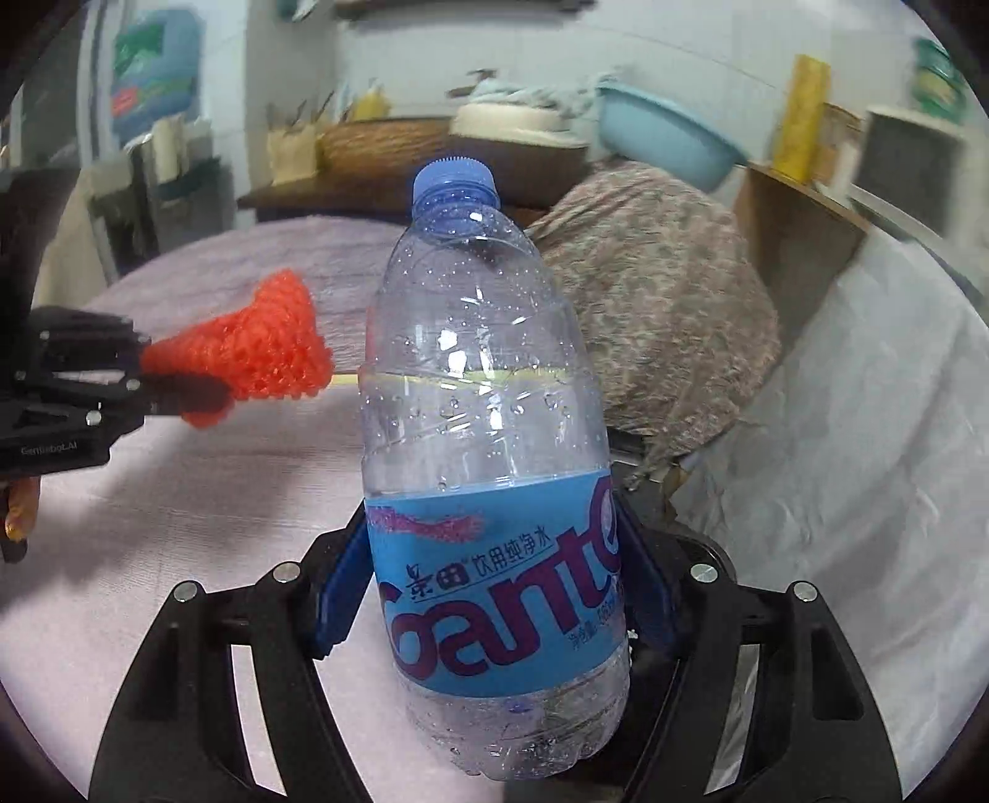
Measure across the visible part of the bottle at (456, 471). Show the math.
Real size ≈ 6.2 cm
Edge pixels: (363, 481), (609, 456)
Size in the image = sqrt((609 - 363)^2 + (481 - 456)^2) = 247 px
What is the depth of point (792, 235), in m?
0.753
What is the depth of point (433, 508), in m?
0.077
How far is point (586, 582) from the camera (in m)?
0.077
